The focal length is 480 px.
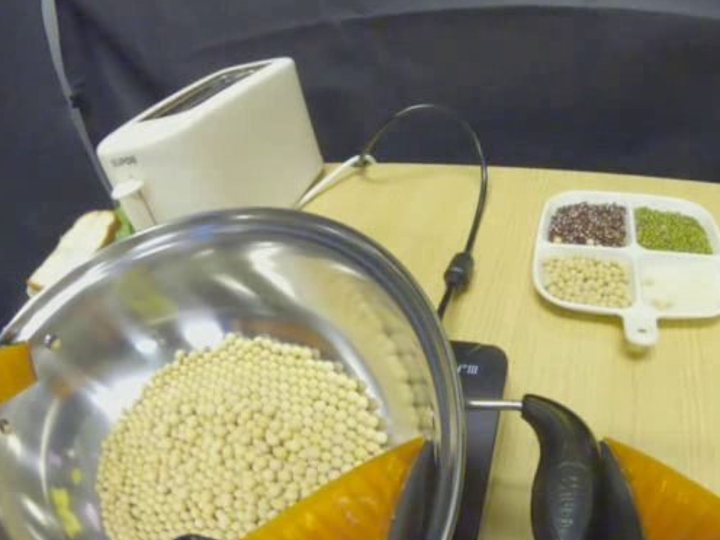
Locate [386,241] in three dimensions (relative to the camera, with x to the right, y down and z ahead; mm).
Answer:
(23, -28, 413)

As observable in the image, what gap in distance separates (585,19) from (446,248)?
35.9 cm

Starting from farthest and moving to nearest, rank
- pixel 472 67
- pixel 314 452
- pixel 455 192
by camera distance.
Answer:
pixel 472 67, pixel 455 192, pixel 314 452

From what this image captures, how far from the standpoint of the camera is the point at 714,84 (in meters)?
0.397

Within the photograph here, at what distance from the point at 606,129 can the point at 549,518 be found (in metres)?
0.554

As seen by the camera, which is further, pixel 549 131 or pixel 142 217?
pixel 549 131

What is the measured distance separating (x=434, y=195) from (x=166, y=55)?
524 millimetres

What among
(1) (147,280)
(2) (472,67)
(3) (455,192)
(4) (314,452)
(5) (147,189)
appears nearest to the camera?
(4) (314,452)

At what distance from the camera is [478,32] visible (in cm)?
48.6

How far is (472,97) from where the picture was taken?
546mm

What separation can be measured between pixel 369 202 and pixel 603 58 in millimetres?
337

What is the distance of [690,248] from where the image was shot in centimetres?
30.5

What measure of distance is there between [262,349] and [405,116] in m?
0.455

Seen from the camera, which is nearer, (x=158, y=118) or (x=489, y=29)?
(x=158, y=118)

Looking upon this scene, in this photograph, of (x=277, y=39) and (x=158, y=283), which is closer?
(x=158, y=283)

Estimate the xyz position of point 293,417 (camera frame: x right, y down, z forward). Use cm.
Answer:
(-3.5, 7.8, 21.3)

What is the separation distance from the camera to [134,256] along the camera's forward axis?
0.259 m

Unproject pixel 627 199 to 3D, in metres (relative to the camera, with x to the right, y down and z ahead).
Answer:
(0.237, -0.075, 0.364)

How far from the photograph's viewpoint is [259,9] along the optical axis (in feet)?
1.804

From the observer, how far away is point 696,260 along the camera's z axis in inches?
11.34

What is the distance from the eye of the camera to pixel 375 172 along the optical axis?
20.84 inches

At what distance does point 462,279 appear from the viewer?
0.341 meters

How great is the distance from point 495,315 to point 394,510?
9.36 inches
